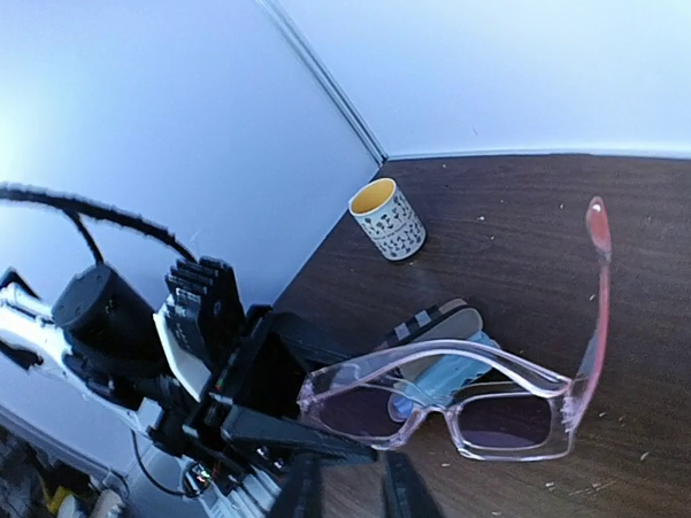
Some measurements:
- the spot at (492, 271) camera depth (cm): 53.9
- point-to-point distance the spot at (491, 337)–the spot at (290, 354) (cm): 32.9
- the spot at (309, 262) depth estimate (cm): 84.9
- the spot at (290, 354) camera depth (cm): 22.9
